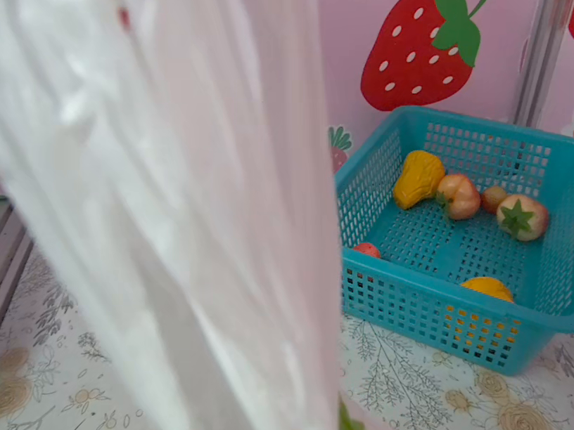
**whats closer to the camera the point at 453,161 or the point at 354,360
Use a full sentence.**
From the camera's viewpoint, the closer of the point at 453,161 and the point at 354,360 is the point at 354,360.

**Looking at this photo, what's the depth of the point at 60,381? Use a full sentence.**
The depth of the point at 60,381 is 452 mm.

**The point at 456,246 vs the point at 549,396, which is nearer the lens? Use a full sentence.**
When the point at 456,246 and the point at 549,396 are compared by distance to the camera, the closer is the point at 549,396.

